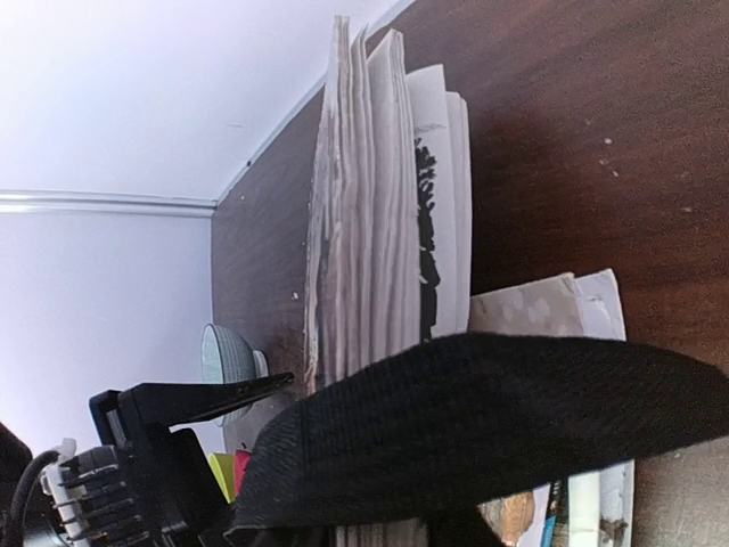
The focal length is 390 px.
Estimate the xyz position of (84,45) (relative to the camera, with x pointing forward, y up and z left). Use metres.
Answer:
(0.231, 0.197, 0.248)

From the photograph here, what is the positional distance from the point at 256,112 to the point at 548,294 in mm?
391

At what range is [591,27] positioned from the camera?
12.1cm

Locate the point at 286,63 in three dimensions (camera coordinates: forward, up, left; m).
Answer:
(0.315, 0.191, 0.077)

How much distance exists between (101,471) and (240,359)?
288 mm

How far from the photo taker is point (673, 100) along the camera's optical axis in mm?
98

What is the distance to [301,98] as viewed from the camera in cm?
35.0

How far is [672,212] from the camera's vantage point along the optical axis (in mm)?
103

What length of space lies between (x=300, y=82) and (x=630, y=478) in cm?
39.2

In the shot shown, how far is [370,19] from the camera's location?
254mm

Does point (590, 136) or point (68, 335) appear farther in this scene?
point (68, 335)

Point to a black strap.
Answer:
(478, 422)

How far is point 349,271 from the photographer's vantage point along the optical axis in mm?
114

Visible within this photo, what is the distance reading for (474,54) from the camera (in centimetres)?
17.6

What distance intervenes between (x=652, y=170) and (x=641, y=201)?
0.47 inches

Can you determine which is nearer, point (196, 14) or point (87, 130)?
point (196, 14)

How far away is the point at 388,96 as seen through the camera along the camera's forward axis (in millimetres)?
128

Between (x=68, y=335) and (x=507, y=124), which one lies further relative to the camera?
(x=68, y=335)
